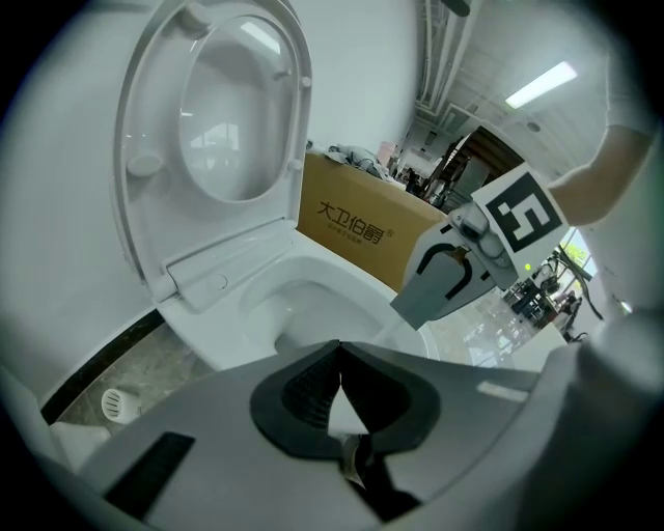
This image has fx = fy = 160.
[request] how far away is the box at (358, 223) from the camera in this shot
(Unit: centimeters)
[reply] 72.6 cm
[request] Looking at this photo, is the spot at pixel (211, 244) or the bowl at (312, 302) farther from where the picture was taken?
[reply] the bowl at (312, 302)
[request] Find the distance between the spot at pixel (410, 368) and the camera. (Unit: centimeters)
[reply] 6.4 cm
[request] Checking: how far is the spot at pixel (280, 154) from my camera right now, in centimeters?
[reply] 29.7 cm
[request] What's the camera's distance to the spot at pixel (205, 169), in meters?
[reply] 0.196 m
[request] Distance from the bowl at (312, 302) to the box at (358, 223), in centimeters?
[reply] 44.3 cm
